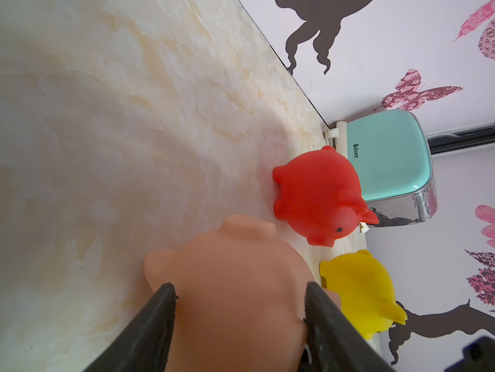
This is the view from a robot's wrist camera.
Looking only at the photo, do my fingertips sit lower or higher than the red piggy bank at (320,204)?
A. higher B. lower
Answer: B
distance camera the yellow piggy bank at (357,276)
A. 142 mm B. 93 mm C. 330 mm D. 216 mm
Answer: C
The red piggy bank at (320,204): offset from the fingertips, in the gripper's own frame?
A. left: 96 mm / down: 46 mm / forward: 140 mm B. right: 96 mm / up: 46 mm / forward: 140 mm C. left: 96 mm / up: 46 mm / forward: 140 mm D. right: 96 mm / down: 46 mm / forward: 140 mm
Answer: D
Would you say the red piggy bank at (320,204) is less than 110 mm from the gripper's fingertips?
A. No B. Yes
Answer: A
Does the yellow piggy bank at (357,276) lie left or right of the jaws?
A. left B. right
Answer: B
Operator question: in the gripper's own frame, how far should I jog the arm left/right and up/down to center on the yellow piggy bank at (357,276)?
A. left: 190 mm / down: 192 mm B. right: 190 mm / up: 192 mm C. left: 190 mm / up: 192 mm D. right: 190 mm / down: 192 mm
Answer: D
